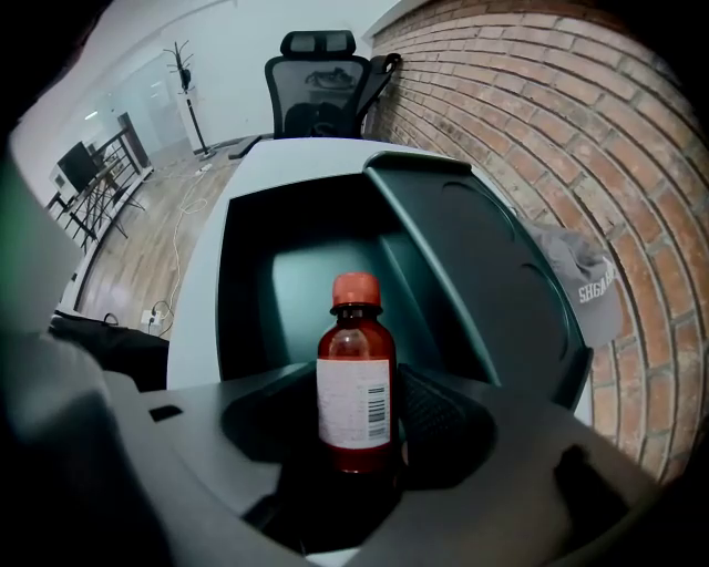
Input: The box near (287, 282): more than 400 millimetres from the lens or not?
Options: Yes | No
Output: No
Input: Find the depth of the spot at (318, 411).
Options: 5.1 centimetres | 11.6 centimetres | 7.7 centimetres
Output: 7.7 centimetres
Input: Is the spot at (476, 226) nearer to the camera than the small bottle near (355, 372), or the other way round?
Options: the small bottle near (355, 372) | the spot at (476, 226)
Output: the small bottle near (355, 372)
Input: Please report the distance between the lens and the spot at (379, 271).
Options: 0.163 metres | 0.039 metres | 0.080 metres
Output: 0.163 metres
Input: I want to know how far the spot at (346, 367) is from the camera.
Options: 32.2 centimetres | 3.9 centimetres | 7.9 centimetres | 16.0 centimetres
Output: 7.9 centimetres
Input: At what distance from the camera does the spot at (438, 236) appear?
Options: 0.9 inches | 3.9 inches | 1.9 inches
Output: 3.9 inches
